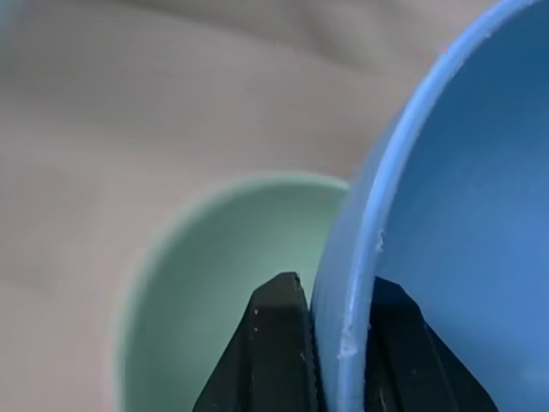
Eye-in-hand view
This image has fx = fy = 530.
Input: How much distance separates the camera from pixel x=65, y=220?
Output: 22.7 cm
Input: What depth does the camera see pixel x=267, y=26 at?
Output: 32.7 cm
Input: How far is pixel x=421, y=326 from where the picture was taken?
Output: 7.1 cm
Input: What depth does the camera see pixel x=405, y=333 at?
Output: 7.0 cm
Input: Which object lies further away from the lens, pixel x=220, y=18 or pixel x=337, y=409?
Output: Pixel x=220, y=18
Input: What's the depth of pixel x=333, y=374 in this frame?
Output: 6.3 cm
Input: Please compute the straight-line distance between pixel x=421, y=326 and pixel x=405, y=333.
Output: 0.3 cm
